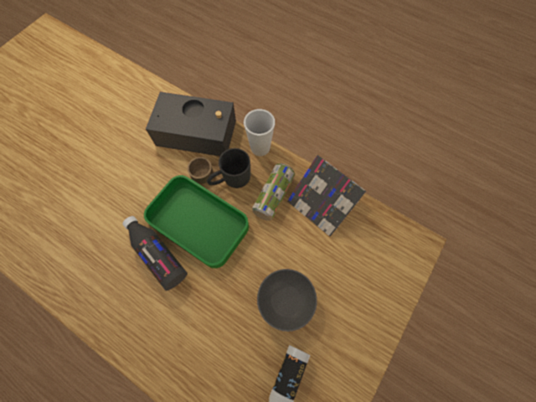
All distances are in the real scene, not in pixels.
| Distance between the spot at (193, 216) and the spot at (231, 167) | 15.3 centimeters |
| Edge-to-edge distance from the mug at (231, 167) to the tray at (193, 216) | 1.2 centimeters |
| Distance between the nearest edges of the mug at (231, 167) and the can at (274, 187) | 4.4 centimeters |
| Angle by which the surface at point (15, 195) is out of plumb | 90° |
